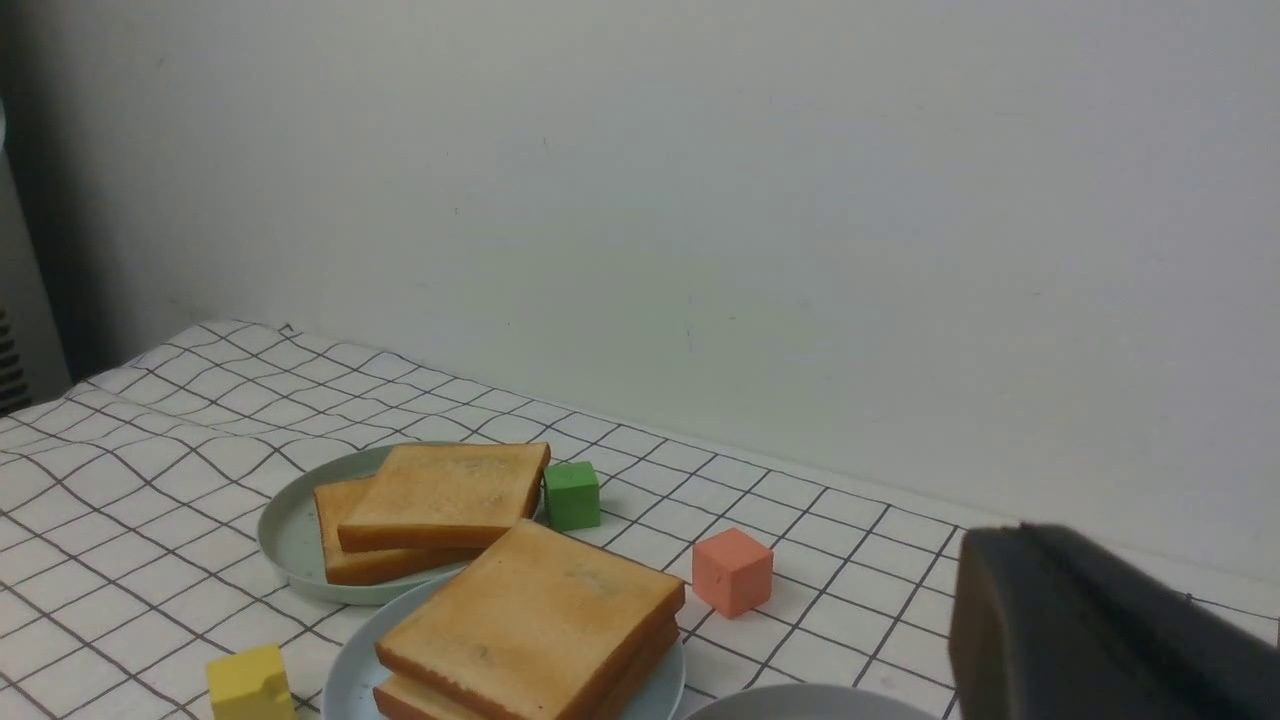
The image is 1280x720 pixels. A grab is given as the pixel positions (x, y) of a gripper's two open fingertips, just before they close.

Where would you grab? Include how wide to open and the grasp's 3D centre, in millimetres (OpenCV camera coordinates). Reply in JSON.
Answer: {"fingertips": [[686, 570], [753, 616]], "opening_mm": 59, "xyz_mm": [37, 132, 556]}

